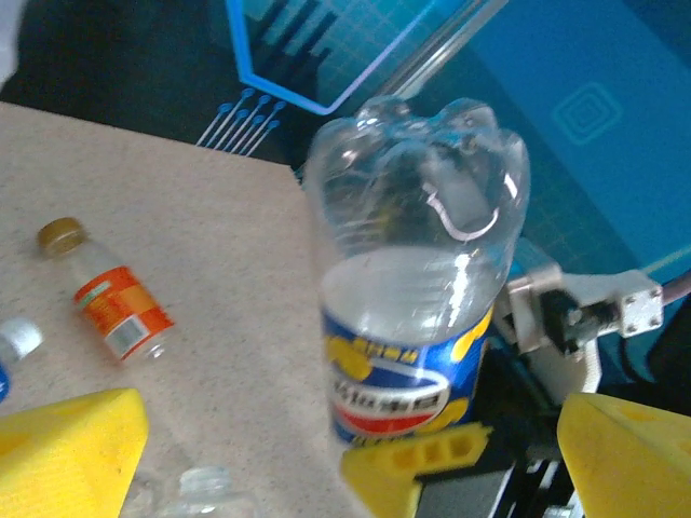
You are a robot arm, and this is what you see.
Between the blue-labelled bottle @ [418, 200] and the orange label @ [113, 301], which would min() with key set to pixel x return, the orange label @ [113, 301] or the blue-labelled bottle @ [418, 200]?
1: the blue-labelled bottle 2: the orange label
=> 2
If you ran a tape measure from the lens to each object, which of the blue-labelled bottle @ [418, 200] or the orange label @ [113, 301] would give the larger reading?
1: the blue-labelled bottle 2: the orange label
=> 2
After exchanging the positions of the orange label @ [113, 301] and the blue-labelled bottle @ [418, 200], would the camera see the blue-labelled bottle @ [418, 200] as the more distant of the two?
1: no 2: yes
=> 2
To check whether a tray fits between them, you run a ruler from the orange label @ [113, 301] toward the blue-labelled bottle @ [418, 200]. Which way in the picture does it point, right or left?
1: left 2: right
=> 2
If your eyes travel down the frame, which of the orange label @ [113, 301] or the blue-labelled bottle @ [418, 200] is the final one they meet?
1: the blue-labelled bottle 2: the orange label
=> 2
